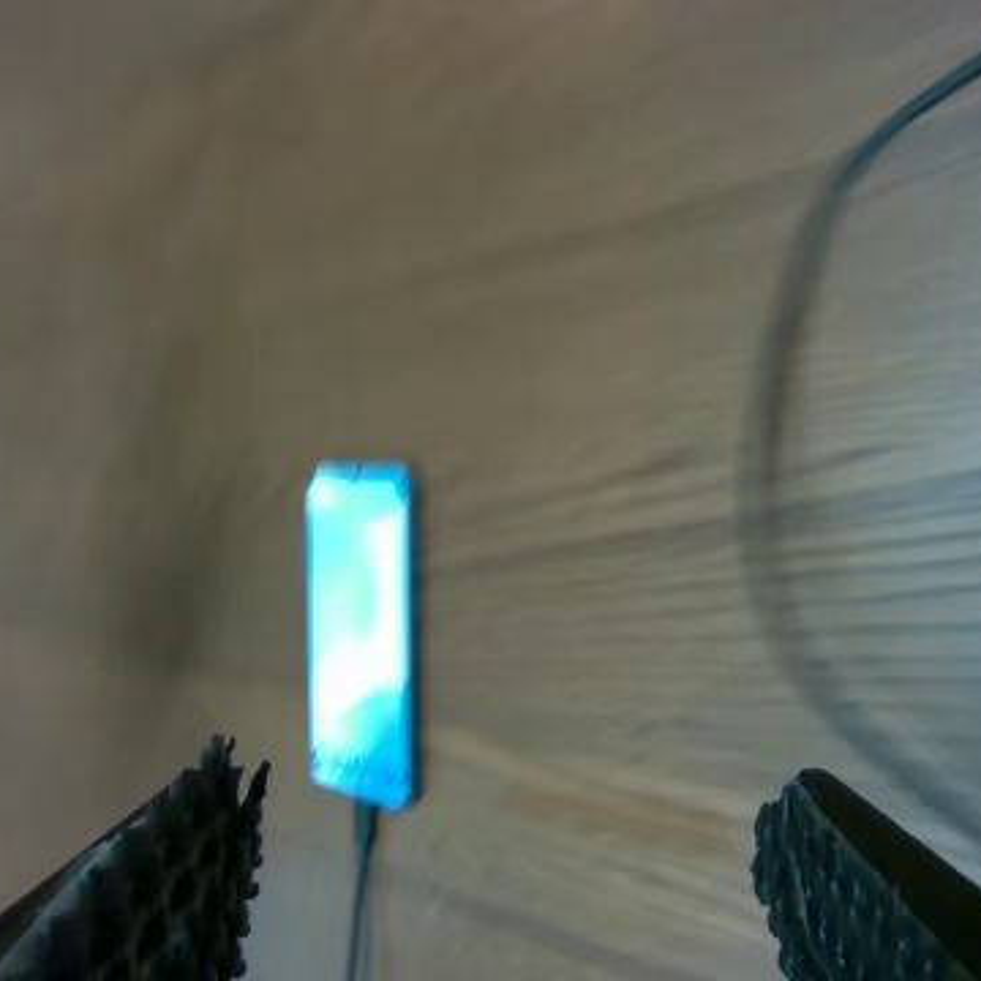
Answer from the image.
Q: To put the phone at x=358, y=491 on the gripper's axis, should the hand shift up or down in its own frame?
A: down
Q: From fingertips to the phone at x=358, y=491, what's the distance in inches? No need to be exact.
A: 13
